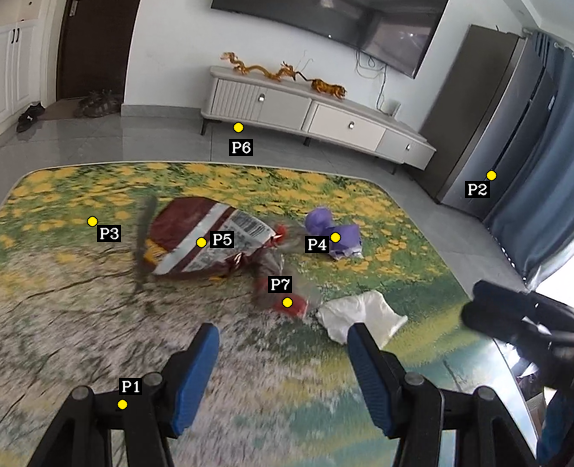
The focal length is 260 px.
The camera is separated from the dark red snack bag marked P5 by 8 in.
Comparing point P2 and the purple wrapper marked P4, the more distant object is point P2.
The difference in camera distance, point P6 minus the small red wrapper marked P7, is 61 in.
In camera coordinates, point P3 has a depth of 8 in.
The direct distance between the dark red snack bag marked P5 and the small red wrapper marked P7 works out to 3 in.
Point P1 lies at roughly 2 in from the camera.
